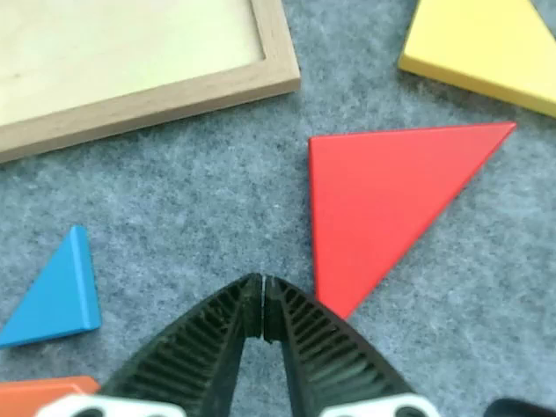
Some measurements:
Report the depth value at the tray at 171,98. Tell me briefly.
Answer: Approximately 134 millimetres.
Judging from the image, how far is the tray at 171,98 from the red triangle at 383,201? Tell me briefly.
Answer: I'd say 77 millimetres.
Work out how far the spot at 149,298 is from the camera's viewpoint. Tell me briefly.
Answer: Looks like 134 millimetres.
